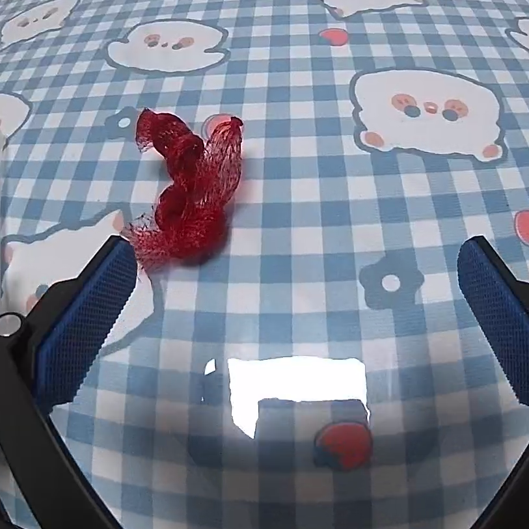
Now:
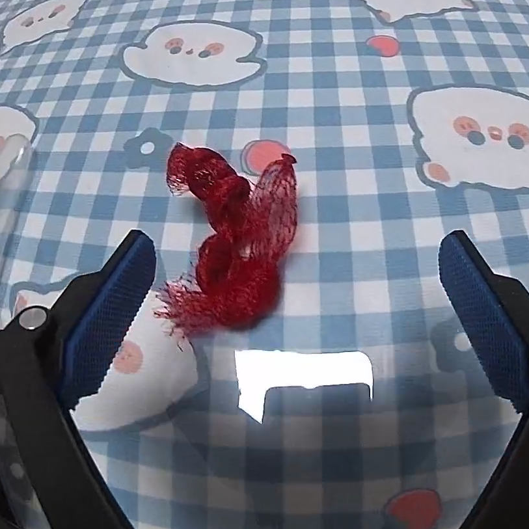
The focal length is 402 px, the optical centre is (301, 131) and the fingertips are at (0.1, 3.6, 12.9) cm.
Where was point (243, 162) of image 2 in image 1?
[203, 131]
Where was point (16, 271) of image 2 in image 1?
[6, 226]
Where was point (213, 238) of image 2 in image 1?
[171, 187]
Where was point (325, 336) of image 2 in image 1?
[264, 272]
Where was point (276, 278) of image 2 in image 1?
[222, 220]
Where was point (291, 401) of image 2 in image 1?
[231, 328]
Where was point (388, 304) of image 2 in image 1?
[321, 247]
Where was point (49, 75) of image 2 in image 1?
[42, 66]
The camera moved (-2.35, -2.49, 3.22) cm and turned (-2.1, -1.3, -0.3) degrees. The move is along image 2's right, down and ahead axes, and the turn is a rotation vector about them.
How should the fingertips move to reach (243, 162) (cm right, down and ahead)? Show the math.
In image 1: (203, 131)
Lens distortion: small
Corrected for the turn = (203, 131) rotated by (2.1, 1.3, 0.3) degrees = (213, 116)
Parallax in y = 116 − 162 = -46 px
Pixels from centre = 116 − 131 = -15 px
Depth = (focal length × move down − pixels from centre × move ahead) / parallax = (402 × (-2.49) − (-15) × 3.22) / (-46) = (-1000.98 − (-48.3)) / (-46) = -952.68 / (-46) = 20.7 cm
Right of the camera = (x − centre x) × depth / focal length = (243 − 301) × 20.7 / 402 = -3.0 cm
Down from the camera = (y − centre y) × depth / focal length = (162 − 131) × 20.7 / 402 = 1.6 cm
Offset = (right, down, depth) − fingertips = (-3.0, 1.6, 20.7) − (0.1, 3.6, 12.9) = (-3.1, -2.0, 7.8) cm
Would closing now pinch that exact spot? no
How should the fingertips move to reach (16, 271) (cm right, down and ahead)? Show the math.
In image 1: (6, 226)
Lens distortion: too large to triangulate
Depth ≈ 16.5 cm
Right of the camera ≈ -15.2 cm
Down from the camera ≈ 7.5 cm
Offset = (right, down, depth) − fingertips = (-15.2, 7.5, 16.5) − (0.1, 3.6, 12.9) = (-15.3, 3.9, 3.6) cm
Would closing now pinch that exact spot? no
